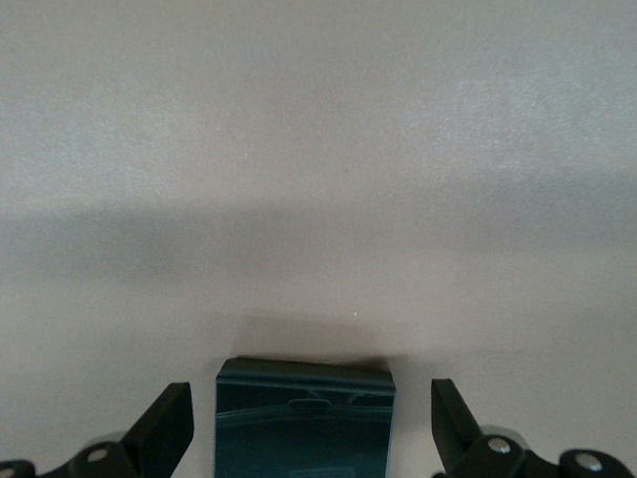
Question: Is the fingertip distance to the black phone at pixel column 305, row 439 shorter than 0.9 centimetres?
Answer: No.

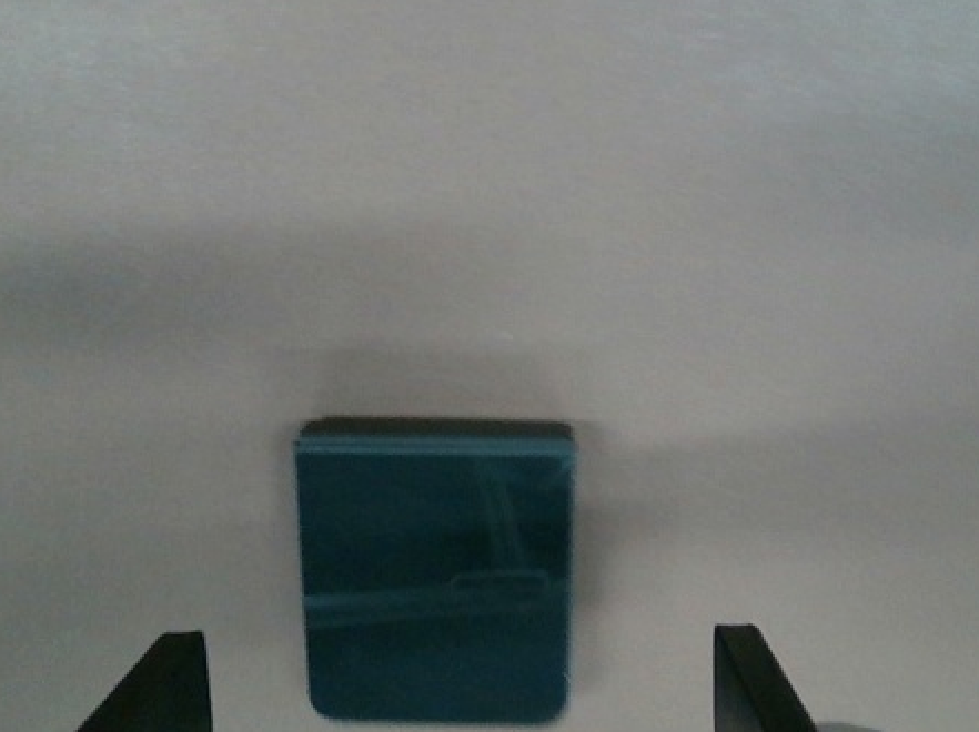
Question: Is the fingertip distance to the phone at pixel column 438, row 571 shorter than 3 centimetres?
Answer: No.

